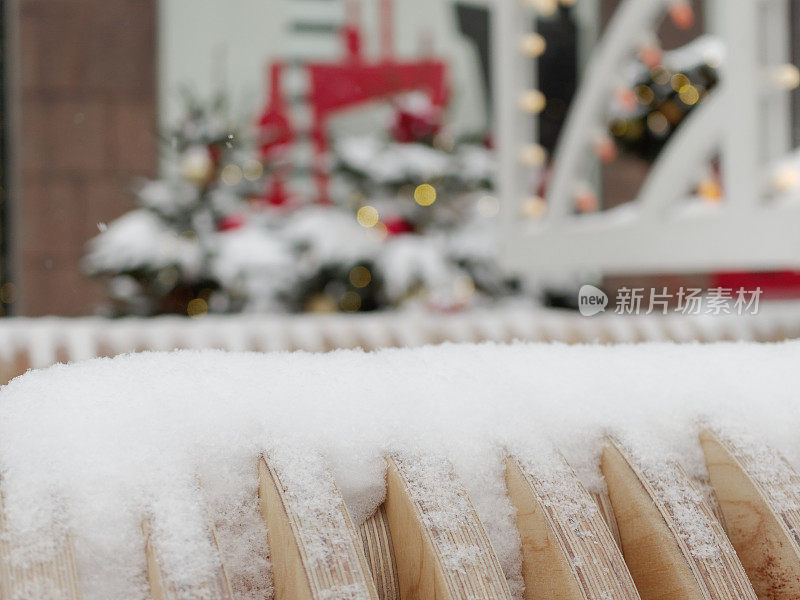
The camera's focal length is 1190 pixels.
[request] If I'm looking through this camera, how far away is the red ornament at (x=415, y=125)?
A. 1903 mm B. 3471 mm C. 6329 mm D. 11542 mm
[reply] B.
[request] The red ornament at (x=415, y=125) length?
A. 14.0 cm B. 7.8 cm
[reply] A.
